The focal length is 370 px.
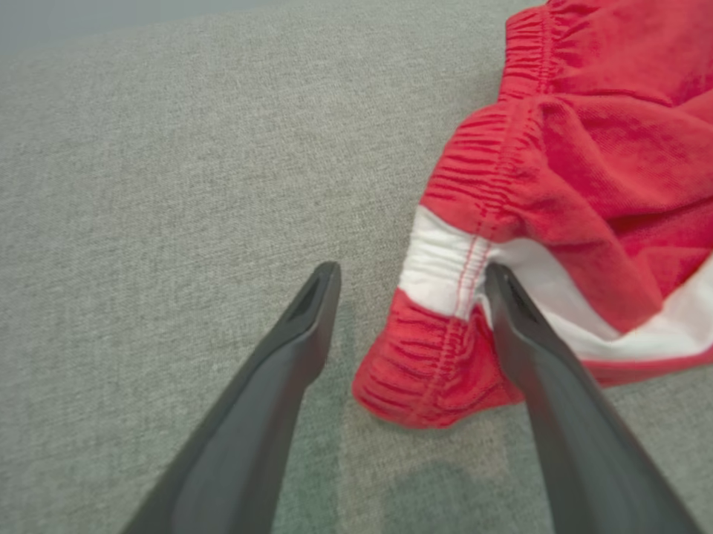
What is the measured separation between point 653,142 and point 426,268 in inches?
2.83

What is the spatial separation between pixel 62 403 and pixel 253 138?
11.9 centimetres

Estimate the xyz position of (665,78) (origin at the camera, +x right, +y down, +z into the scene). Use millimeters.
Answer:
(104, -64, 108)

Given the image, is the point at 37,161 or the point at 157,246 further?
the point at 37,161

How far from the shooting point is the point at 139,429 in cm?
10.9

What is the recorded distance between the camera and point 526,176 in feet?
0.26

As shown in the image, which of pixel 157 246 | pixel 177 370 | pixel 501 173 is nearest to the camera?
pixel 501 173

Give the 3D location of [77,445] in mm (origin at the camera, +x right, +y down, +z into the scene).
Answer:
(-78, 50, 109)

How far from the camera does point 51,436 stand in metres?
0.11

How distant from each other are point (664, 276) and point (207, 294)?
140mm

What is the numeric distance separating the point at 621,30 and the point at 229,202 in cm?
16.1

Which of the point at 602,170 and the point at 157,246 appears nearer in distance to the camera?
the point at 602,170

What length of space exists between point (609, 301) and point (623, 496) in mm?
50

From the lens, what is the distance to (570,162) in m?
0.09

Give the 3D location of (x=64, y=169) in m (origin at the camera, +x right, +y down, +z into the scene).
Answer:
(-0.127, -0.043, 0.167)

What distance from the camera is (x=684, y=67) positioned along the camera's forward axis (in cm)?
10.8

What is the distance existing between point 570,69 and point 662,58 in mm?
30

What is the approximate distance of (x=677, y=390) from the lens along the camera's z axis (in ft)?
0.33

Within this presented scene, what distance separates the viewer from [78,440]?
109 millimetres

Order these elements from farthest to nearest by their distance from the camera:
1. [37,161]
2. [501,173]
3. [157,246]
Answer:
[37,161] > [157,246] > [501,173]

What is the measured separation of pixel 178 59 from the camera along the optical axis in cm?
21.3

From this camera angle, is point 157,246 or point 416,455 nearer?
point 416,455

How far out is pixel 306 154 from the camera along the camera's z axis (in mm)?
158
